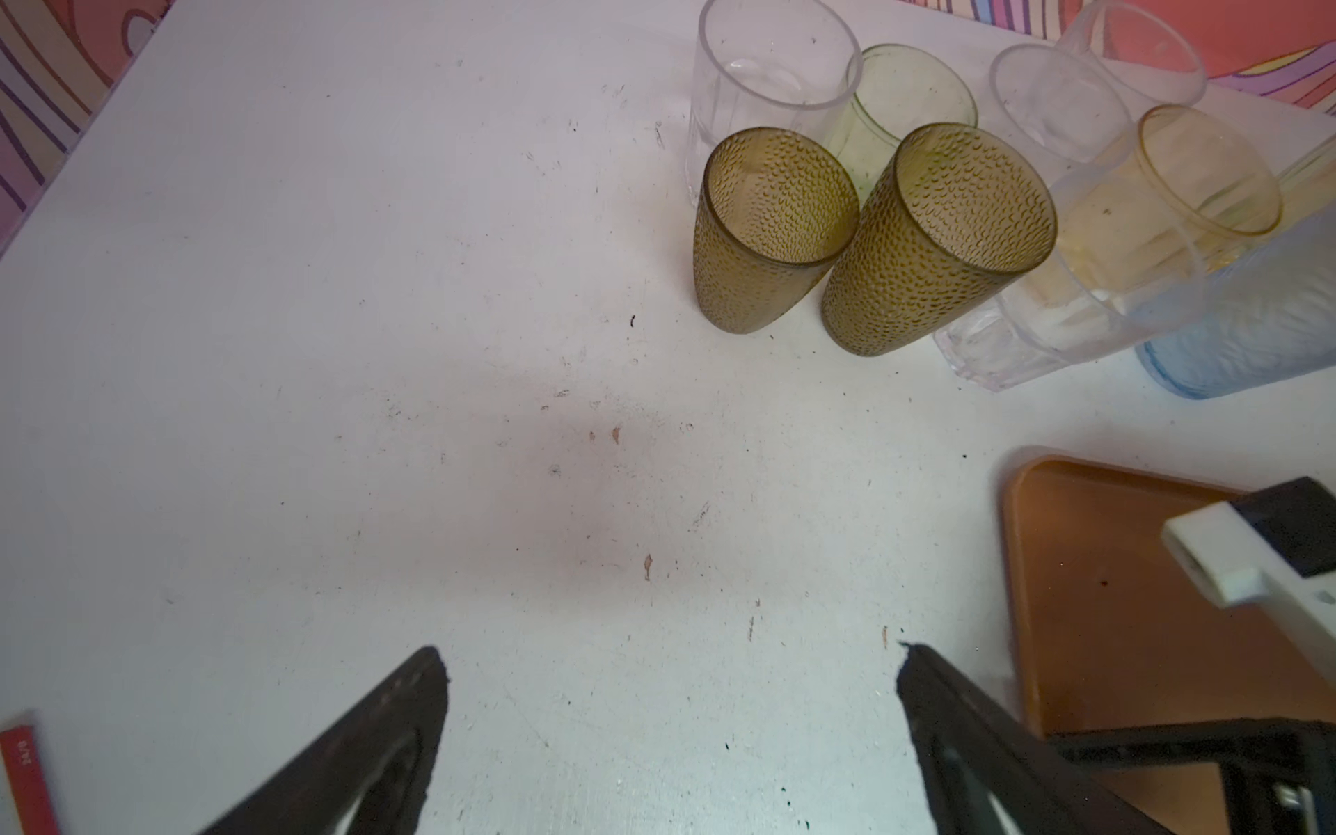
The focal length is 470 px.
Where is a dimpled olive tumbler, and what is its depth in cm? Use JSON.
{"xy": [957, 230], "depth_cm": 24.6}
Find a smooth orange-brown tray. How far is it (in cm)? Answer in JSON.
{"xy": [1129, 653], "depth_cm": 24.4}
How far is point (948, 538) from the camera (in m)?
0.251
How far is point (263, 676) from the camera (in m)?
0.189
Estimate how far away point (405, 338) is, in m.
0.243
